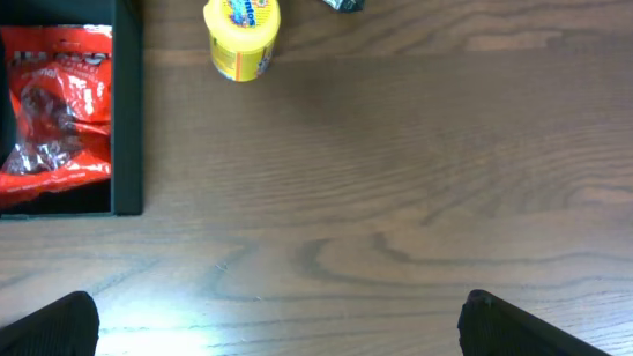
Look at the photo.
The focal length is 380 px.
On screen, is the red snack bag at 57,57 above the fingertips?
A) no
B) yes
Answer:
B
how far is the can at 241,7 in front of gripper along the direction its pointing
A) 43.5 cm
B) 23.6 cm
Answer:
B
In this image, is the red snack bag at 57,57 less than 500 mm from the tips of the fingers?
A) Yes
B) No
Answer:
A
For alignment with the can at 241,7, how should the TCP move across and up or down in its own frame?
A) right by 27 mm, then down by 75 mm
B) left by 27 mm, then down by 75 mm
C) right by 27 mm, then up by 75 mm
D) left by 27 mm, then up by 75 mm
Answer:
D
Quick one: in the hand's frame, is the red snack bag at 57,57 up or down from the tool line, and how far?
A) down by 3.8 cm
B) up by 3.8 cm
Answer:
B
